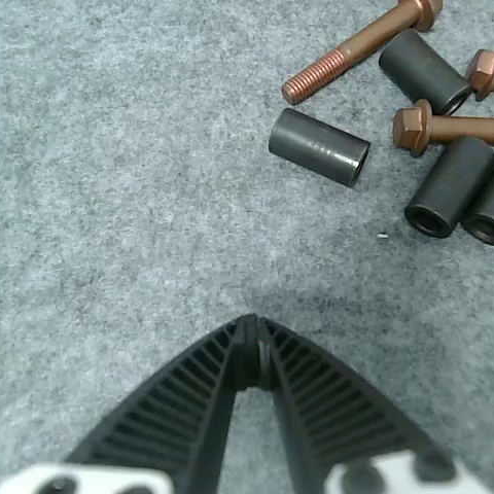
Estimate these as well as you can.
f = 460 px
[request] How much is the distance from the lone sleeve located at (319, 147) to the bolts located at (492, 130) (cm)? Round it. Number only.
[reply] 6
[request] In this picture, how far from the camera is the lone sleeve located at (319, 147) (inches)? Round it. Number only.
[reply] 6
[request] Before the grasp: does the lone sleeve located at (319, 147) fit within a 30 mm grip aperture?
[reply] yep
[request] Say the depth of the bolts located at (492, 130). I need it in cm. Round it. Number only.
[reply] 17
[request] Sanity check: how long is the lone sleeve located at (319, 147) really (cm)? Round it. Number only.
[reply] 3
